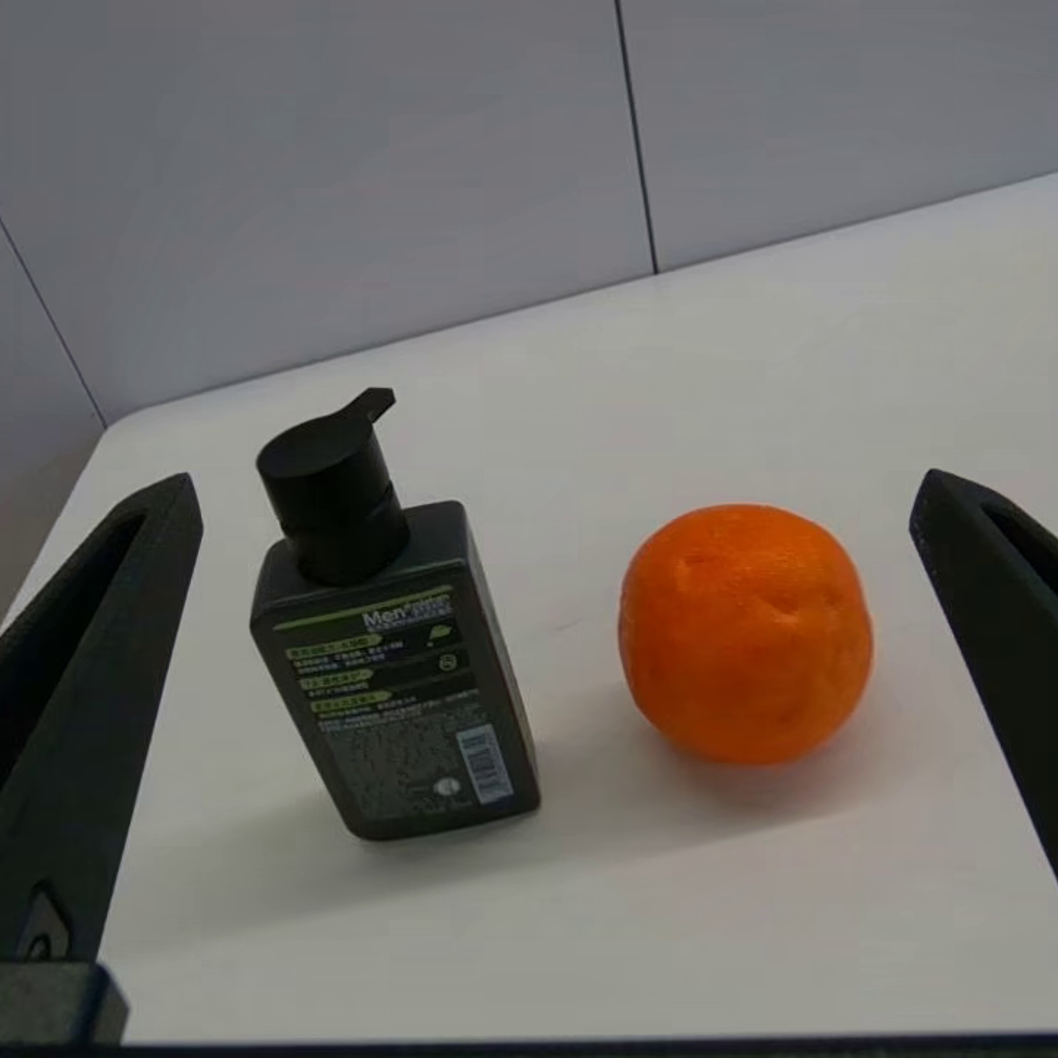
1. From the camera's angle, does the dark pump bottle at 375,619 head right if it's pushed away from the orange at 748,637?
no
2. Reading the image from its left edge, does the dark pump bottle at 375,619 come later than the orange at 748,637?
no
